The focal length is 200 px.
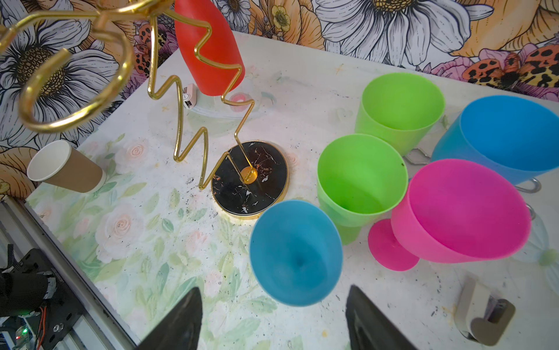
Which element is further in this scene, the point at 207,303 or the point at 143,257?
the point at 143,257

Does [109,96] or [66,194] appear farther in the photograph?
[66,194]

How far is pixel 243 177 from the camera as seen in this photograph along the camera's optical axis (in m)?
0.379

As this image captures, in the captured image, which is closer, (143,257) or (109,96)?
(109,96)

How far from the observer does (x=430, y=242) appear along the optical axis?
16.4cm

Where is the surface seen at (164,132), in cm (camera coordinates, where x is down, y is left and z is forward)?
(-12.5, 27.6, 49.5)

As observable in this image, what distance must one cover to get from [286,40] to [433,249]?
63.0 cm

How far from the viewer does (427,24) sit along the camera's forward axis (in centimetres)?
39.2

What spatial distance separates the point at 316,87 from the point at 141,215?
473 millimetres

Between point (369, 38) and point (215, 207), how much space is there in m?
0.509

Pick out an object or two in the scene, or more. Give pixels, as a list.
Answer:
- blue glass (295, 254)
- pink glass (459, 212)

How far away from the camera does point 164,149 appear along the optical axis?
0.471 m

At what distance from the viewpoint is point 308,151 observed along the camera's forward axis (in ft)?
1.322

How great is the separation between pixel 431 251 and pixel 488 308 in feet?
0.574

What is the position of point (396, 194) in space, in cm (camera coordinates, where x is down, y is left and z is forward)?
(0.8, -12.0, 19.1)

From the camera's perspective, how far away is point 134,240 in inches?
15.24

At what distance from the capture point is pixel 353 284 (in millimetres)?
296

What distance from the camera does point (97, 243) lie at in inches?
15.65
